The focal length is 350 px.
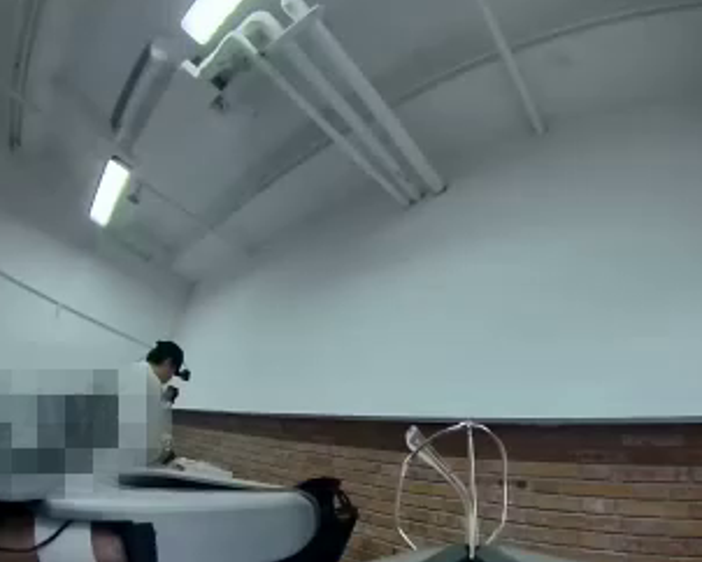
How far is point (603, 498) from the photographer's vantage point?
77.4 centimetres

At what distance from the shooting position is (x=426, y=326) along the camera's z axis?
63.14 inches

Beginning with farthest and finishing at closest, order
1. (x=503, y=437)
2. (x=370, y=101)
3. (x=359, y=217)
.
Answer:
(x=359, y=217) → (x=370, y=101) → (x=503, y=437)

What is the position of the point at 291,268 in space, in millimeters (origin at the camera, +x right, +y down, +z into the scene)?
(-471, -105, 3006)

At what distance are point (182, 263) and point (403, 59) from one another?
3.674 m

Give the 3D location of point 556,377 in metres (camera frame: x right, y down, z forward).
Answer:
(0.684, 0.307, 1.019)

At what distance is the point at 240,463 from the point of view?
2415 mm

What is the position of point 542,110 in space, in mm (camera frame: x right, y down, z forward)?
(1009, -1055, 1839)

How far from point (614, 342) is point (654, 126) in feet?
4.048

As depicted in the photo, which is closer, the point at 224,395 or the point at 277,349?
the point at 277,349

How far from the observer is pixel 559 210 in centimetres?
143.6

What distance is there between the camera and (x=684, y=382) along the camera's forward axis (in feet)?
2.288

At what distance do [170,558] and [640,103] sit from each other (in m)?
2.347

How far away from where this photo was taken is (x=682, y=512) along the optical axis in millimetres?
570

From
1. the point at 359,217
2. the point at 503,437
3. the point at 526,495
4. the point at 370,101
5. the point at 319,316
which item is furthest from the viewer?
the point at 359,217

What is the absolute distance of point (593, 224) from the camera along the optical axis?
1261 mm

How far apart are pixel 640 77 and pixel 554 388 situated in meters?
1.744

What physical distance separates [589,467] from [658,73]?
2.005 metres

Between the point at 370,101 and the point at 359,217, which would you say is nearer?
the point at 370,101

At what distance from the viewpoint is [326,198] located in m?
3.029

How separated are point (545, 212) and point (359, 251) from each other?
1217mm

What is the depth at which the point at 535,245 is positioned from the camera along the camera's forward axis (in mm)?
1415

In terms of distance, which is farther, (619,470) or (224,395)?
(224,395)
